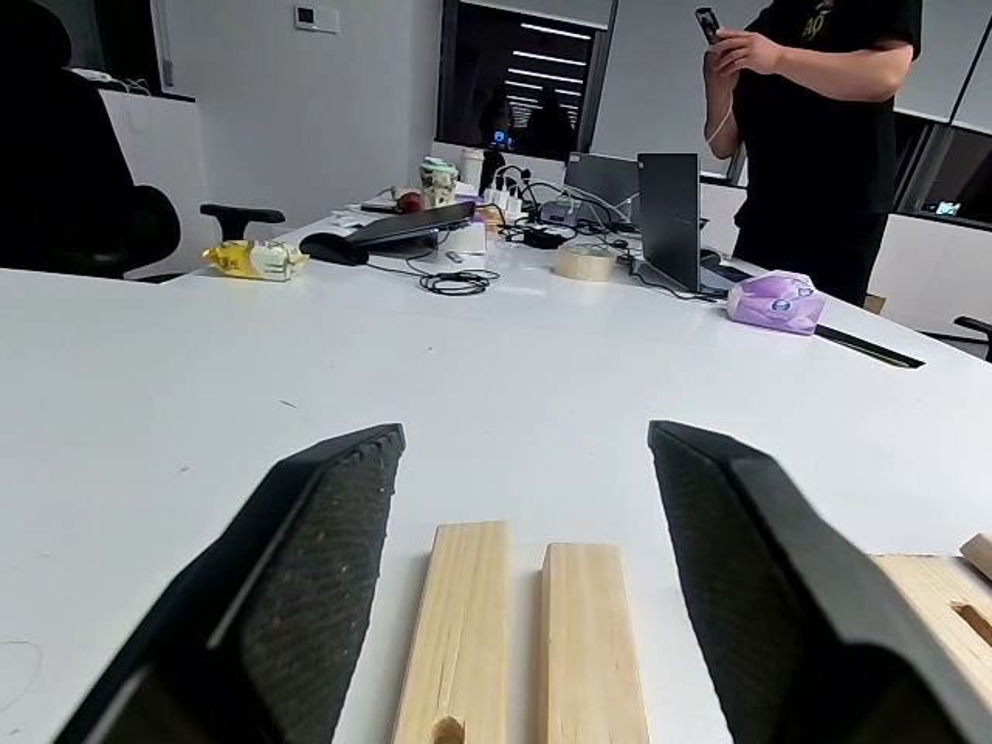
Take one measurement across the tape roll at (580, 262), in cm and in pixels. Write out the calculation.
Actual size ≈ 10.4 cm
Edge pixels: (555, 261), (612, 265)
Size in the image = √((612 − 555)² + (265 − 261)²) = 57 px
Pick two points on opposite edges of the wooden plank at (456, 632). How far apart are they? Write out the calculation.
Actual size ≈ 3.4 cm
Edge pixels: (415, 632), (507, 633)
Size in the image = √((507 − 415)² + (633 − 632)²) = 92 px
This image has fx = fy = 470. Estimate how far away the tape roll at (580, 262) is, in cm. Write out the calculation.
Depth = focal length × actual size ÷ size in the image = 470 × 10.4 ÷ 57 = 85.8 cm
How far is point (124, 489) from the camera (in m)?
0.236
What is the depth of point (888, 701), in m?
0.046
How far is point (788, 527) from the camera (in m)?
0.060
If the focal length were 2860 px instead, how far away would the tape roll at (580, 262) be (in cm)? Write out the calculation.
Depth = focal length × actual size ÷ size in the image = 2860 × 10.4 ÷ 57 = 521.8 cm
